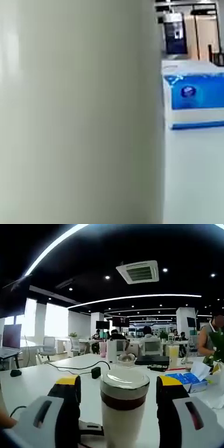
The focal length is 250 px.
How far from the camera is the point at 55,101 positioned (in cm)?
5.7

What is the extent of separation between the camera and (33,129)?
0.191ft

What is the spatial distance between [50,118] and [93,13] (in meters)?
0.03

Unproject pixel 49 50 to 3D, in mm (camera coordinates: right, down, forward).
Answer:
(-14, -14, 55)

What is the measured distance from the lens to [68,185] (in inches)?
2.42

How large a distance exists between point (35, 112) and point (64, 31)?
0.81 inches

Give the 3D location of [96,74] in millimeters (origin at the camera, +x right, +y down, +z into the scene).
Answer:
(-4, -9, 58)

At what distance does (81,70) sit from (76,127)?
14 mm

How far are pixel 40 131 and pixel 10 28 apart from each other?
0.03 meters

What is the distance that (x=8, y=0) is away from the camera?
5.2 centimetres

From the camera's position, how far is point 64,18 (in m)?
0.05

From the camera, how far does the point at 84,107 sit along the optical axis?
59 millimetres

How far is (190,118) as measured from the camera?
0.30 m

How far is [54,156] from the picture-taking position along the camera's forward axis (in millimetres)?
60

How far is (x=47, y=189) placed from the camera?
61 millimetres

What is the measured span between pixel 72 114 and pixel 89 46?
0.66 inches

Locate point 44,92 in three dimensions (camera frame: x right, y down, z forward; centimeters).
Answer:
(-1.6, -0.5, 5.7)
